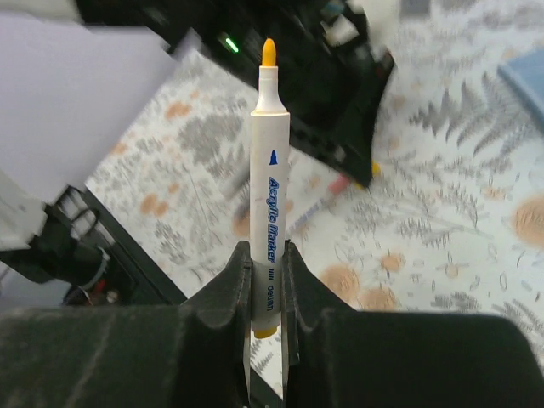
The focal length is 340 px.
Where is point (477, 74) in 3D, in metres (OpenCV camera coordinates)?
(0.212, -0.138, 0.341)

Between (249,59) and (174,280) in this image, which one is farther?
(174,280)

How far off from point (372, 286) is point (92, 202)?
57.2 cm

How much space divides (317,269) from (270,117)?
249 mm

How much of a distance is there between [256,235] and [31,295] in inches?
26.27

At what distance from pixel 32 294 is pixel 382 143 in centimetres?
64.6

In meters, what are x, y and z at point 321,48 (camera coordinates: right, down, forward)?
(0.035, -0.111, 0.233)

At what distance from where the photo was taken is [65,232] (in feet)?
1.462

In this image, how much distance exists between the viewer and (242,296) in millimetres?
89

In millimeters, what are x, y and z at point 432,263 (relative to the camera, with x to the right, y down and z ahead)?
(133, 47, 276)

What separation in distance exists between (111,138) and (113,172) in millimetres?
129

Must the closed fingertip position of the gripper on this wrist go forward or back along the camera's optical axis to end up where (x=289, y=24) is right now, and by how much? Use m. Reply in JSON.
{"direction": "forward", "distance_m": 0.064}

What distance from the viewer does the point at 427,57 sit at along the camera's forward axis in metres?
0.386

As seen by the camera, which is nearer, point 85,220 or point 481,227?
point 481,227

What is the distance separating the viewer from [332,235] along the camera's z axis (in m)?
0.338

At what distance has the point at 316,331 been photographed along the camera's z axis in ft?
0.139

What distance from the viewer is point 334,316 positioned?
40 mm

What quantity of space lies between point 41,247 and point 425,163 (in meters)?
0.455

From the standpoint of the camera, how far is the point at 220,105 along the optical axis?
57.0 cm

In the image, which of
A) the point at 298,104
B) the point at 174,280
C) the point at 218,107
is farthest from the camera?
the point at 218,107

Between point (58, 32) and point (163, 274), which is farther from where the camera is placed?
point (58, 32)

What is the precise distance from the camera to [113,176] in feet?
2.144

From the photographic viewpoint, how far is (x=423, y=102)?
1.173ft

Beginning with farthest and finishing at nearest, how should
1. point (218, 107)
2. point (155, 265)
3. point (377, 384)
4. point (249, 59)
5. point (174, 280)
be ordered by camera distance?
point (218, 107)
point (155, 265)
point (174, 280)
point (249, 59)
point (377, 384)

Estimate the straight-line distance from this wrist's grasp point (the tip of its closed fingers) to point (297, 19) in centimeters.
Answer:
15.3

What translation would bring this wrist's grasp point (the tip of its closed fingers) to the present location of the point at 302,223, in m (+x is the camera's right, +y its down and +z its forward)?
(0.034, -0.002, 0.215)

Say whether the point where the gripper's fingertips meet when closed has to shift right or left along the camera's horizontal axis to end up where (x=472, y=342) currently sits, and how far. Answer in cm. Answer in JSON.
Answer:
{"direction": "right", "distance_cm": 2.1}
